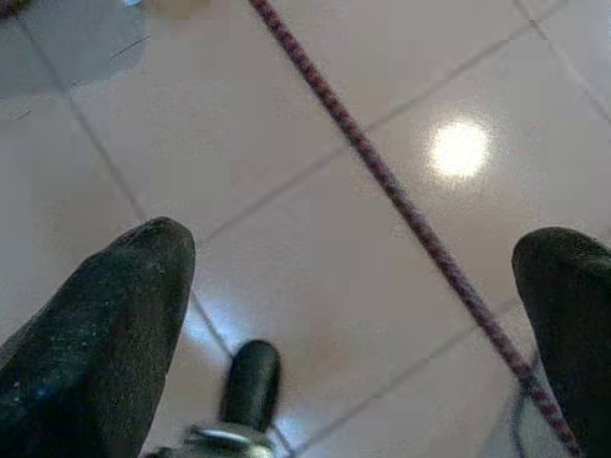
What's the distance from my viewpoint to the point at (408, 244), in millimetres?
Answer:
approximately 690 millimetres
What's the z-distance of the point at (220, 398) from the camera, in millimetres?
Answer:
approximately 668 millimetres
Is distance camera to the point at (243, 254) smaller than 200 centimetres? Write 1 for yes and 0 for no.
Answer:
1
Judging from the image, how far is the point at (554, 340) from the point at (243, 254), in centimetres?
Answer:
approximately 60.8 centimetres
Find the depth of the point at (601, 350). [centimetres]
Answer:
approximately 7.4 centimetres
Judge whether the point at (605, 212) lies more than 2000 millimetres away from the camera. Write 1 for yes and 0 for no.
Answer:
0
